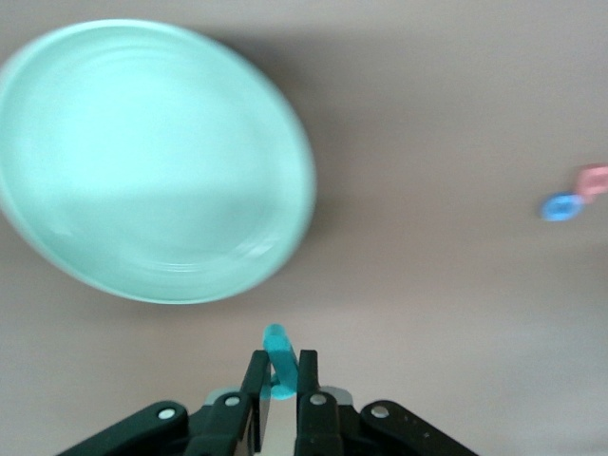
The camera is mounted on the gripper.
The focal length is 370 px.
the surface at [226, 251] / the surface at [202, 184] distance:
0.058 m
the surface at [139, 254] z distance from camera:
0.294 m
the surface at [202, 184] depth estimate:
0.270 m
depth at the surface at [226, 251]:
0.298 m
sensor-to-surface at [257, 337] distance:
0.363 m
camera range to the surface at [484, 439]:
0.501 m
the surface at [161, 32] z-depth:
0.206 m
